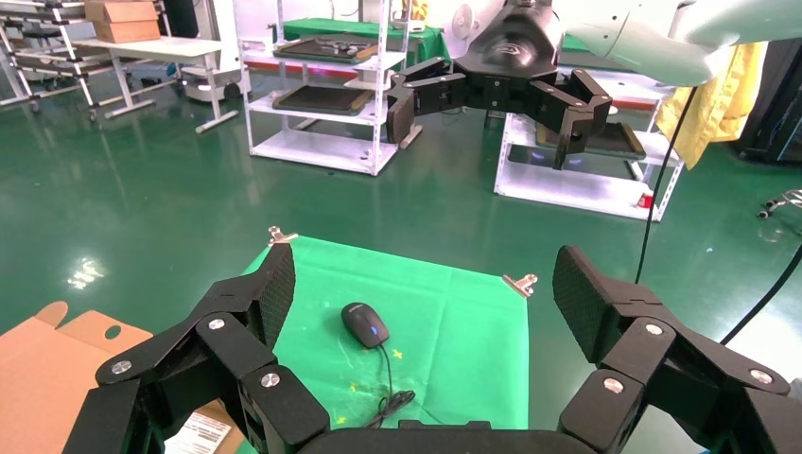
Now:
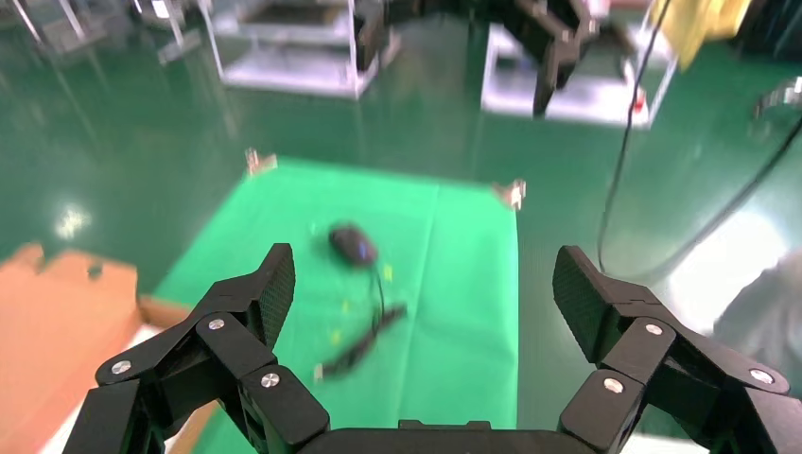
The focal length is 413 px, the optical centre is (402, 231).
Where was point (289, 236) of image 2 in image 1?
[303, 310]
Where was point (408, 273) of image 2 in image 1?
[417, 357]
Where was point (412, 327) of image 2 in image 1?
[419, 415]
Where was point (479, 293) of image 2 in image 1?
[489, 384]
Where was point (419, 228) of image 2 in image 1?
[431, 311]
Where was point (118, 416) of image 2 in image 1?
on the gripper
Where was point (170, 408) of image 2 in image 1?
on the gripper
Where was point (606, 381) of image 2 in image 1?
on the gripper
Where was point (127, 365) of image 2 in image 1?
on the gripper
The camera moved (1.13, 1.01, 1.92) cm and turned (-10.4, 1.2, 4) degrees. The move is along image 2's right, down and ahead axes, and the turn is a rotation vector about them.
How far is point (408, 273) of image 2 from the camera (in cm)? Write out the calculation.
In image 1: (417, 357)
Lens distortion: small
With the camera's turn undone = (417, 357) rotated by (10.4, -1.2, -4) degrees = (414, 278)
Parallax in x = 414 - 408 = 6 px, too small to triangulate
Estimated depth ≈ 65.8 cm
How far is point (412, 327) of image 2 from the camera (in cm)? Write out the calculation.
In image 1: (419, 415)
Lens distortion: small
With the camera's turn undone = (419, 415) rotated by (10.4, -1.2, -4) degrees = (419, 330)
Parallax in x = 419 - 412 = 7 px, too small to triangulate
Estimated depth ≈ 59.3 cm
